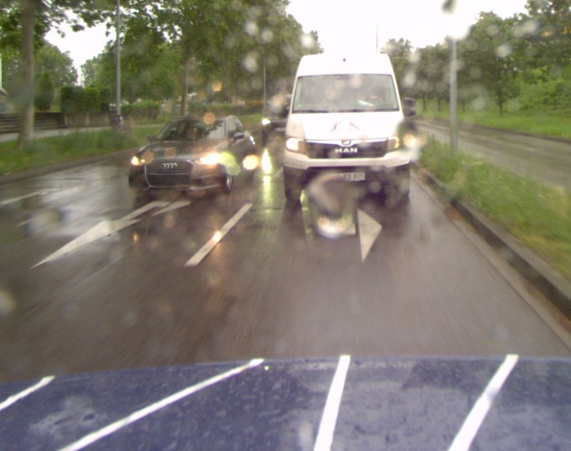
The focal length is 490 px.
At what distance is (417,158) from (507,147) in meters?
8.63

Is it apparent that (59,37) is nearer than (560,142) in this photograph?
Yes

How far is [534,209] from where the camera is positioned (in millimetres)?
6021

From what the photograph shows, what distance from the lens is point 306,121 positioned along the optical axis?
7.66 metres

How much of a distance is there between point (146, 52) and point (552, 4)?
2380 centimetres

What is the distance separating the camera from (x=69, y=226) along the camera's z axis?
25.8ft

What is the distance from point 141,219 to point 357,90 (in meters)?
4.38

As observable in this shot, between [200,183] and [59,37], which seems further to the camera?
[59,37]

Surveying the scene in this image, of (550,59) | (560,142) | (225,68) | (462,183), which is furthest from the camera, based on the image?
(225,68)

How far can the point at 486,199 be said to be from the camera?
6596mm

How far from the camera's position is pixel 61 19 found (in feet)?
58.2

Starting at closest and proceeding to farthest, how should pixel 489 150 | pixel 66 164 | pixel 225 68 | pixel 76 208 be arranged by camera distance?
1. pixel 76 208
2. pixel 66 164
3. pixel 489 150
4. pixel 225 68

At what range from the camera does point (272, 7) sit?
26177 millimetres

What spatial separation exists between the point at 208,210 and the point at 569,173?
8887mm

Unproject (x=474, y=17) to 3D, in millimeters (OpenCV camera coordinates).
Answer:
(28194, -30195, 66034)

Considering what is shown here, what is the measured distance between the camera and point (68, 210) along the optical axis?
896 cm

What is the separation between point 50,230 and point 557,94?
46100 mm

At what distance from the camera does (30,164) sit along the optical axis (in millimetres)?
13455

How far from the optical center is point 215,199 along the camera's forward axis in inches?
355

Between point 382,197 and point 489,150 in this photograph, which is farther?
point 489,150

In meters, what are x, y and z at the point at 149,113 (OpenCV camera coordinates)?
(-12.33, -10.56, 46.83)

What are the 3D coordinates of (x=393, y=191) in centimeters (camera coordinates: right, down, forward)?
(188, -58, 837)

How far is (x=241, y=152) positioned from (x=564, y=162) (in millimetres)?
9601
